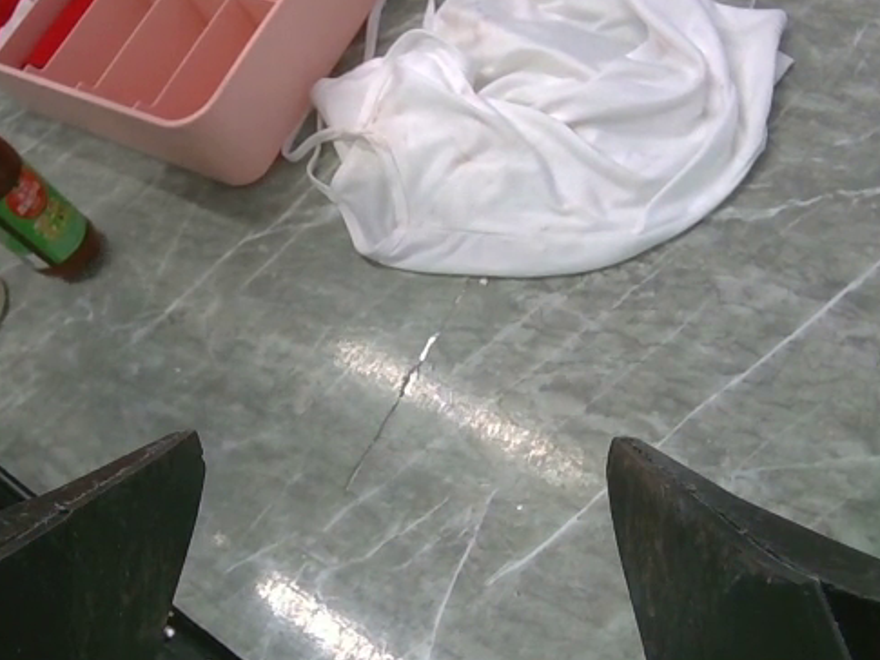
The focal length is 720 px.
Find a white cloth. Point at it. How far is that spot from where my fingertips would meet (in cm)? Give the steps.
Where the fingertips would meet: pixel (400, 453), depth ≈ 14.9 cm
White cloth: pixel (567, 115), depth ≈ 42.8 cm
Ahead = object depth - fingertip depth = 42.8 - 14.9 = 27.9 cm
Right of the fingertips ≈ 9.0 cm
Down from the fingertips ≈ -16.9 cm
Total distance = √(ahead² + right² + down²) = √(27.9² + 9.0² + (-16.9)²) = 33.8 cm
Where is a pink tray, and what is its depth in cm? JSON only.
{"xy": [167, 42], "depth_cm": 51.7}
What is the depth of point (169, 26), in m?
0.513
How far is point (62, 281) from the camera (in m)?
0.528
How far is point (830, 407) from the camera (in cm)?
35.0
